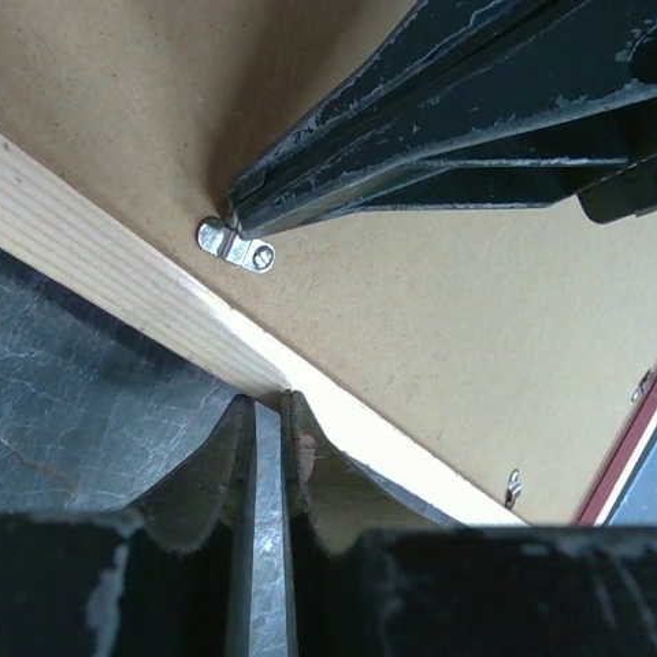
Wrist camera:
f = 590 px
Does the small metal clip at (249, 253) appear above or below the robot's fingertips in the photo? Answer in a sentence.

The small metal clip at (249, 253) appears above the robot's fingertips in the photo.

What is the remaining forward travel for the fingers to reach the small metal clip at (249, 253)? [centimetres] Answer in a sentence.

The forward offset of the small metal clip at (249, 253) from the gripper's fingertips along the gripper's pointing direction is 2.2 cm.

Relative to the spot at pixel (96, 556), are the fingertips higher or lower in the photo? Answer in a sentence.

The fingertips are higher in the photo.

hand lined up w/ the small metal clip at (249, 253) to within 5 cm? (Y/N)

Y

